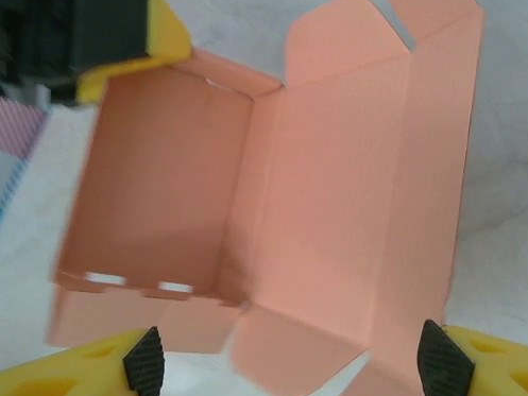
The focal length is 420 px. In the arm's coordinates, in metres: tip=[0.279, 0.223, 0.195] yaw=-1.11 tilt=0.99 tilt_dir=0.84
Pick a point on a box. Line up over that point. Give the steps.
Box: at (321, 179)
Where the gripper would land: (406, 362)
Error right in the picture ≈ -0.039 m
Error up in the picture ≈ 0.096 m
Picture right, in the arm's axes = (cos(yaw), sin(yaw)) = (cos(-1.11), sin(-1.11)) = (0.445, -0.896)
Picture up, in the arm's axes = (-sin(yaw), cos(yaw)) = (0.896, 0.445)
Move = error right * picture right + error up * picture up = -0.039 * (0.445, -0.896) + 0.096 * (0.896, 0.445) = (0.069, 0.078) m
New position = tip + move = (0.279, 0.223) + (0.069, 0.078) = (0.348, 0.301) m
Length of the move = sqrt(0.069^2 + 0.078^2) = 0.104 m
Lined up before the move (within 0.02 m)? 0.104 >= 0.02, so no
